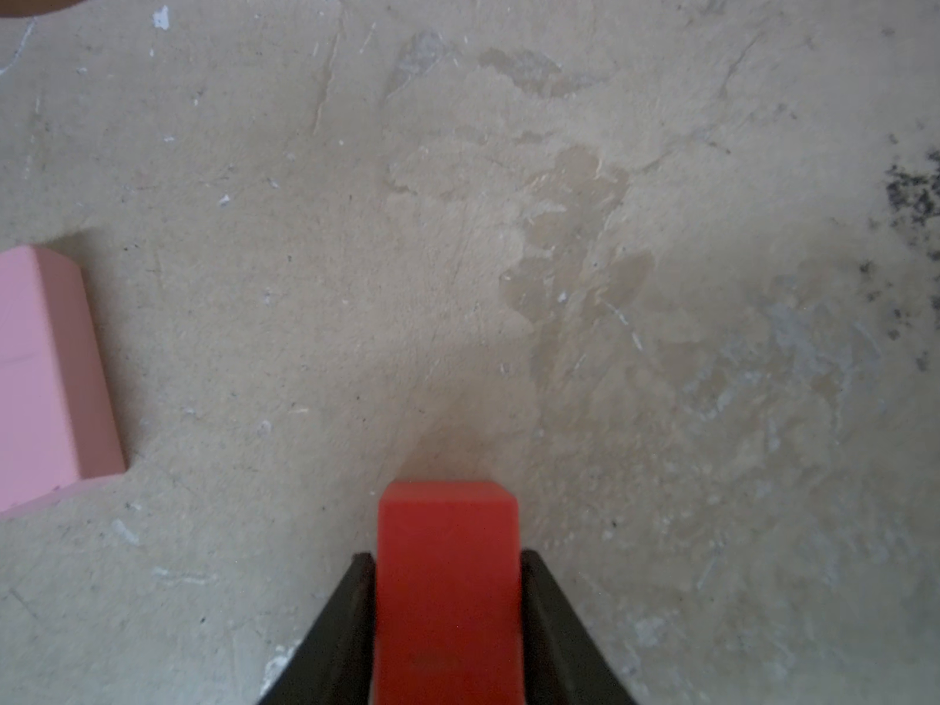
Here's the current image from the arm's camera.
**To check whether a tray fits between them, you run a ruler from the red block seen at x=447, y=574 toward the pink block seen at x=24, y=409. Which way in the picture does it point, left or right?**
left

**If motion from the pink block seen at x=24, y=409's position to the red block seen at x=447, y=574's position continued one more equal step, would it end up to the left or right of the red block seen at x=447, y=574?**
right

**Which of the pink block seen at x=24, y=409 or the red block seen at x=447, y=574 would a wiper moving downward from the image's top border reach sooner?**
the pink block

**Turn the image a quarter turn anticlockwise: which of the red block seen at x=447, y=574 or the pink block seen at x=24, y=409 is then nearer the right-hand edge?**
the red block

